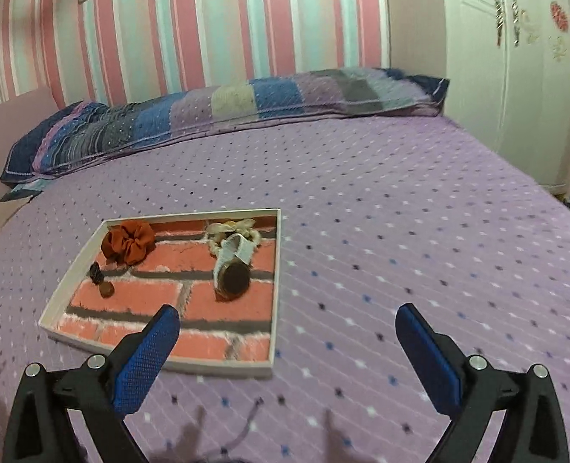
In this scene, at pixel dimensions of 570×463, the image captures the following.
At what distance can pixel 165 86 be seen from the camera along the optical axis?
50.95 inches

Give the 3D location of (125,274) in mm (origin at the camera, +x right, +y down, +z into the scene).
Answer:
(-241, 65, 344)

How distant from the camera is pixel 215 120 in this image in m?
0.863

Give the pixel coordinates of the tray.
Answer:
[272, 286]

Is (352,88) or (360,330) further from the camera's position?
(352,88)

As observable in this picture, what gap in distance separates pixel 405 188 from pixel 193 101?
2.702 feet

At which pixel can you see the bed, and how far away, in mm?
(412, 239), 353 mm

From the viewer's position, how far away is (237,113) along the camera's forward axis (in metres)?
0.865

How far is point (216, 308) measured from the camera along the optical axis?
0.967 ft

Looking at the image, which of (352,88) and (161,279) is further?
(352,88)

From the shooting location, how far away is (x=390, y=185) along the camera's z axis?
0.478 m

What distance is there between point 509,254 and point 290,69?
1.446m

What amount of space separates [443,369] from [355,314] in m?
0.214

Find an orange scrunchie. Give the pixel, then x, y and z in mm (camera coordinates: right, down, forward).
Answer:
(127, 241), at (-244, 15, 357)

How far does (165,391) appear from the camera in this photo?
21.0cm

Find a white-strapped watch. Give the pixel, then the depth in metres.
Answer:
[231,275], 0.295 metres

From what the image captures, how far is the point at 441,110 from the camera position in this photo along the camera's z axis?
90.7 cm

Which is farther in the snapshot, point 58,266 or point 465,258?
point 58,266

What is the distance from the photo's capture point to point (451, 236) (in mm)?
349

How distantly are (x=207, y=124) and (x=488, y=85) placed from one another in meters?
1.274

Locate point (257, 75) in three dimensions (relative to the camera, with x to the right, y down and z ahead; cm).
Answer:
(-16.0, -90.3, 132.6)
